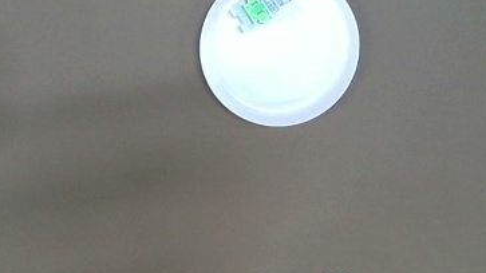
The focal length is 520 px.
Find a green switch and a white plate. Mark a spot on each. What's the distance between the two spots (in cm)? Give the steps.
Green switch: pixel (264, 7), depth ≈ 57.8 cm
White plate: pixel (288, 87), depth ≈ 61.8 cm
Gap in the image plane ≈ 9.5 cm
Depth gap = 61.8 - 57.8 = 4.0 cm
Total distance = √(gap in the image plane² + depth gap²) = √(9.5² + 4.0²) = 10.3 cm
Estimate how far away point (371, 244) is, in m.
0.657
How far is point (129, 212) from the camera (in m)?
0.657
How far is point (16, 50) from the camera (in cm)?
62.4
